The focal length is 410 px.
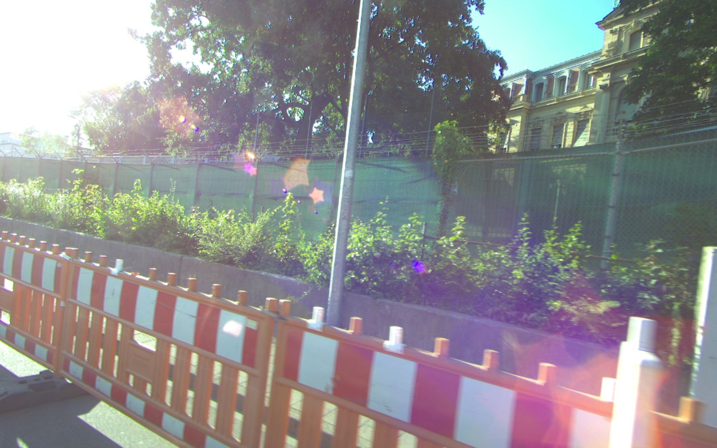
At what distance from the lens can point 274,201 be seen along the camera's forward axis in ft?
30.3

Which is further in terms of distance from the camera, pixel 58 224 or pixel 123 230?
pixel 58 224

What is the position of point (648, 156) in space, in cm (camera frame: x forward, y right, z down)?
(544, 377, -84)

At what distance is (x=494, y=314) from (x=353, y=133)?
263 cm

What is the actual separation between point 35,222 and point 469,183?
10549 mm

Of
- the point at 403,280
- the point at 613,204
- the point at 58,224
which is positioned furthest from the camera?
the point at 58,224

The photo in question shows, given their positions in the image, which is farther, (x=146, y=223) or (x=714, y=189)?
(x=146, y=223)

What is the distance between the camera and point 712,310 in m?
3.34

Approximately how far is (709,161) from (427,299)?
377 centimetres

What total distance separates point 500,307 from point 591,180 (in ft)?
8.28

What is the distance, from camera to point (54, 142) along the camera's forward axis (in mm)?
59546

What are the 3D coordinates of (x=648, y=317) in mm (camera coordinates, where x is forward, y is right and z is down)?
(3830, 2684, 834)

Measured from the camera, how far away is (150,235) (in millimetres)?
7828

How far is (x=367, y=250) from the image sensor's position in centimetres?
584

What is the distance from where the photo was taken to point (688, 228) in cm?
512

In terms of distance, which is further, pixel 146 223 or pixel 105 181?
pixel 105 181

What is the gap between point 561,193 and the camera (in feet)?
19.4

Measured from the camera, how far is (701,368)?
3.32m

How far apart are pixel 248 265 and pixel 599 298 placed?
4.76 m

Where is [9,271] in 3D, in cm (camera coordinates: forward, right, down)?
(365, -320, 42)

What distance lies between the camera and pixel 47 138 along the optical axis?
194 ft

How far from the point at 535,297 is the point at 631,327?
0.93 m

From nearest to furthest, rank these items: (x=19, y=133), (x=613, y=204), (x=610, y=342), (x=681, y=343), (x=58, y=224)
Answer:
(x=681, y=343) → (x=610, y=342) → (x=613, y=204) → (x=58, y=224) → (x=19, y=133)
